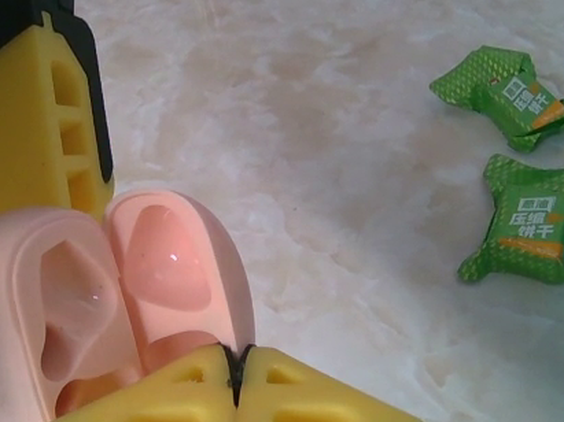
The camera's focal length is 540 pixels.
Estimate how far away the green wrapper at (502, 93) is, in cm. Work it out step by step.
True size ≈ 7.4 cm
Endpoints: (465, 58), (547, 136)
Size in the image = √((547 - 465)² + (136 - 58)²) = 113 px
Depth = focal length · true size / size in the image = 540 · 7.4 / 113 = 35.4 cm
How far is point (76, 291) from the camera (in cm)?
8.7
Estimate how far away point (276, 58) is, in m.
0.43
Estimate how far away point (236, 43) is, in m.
0.45
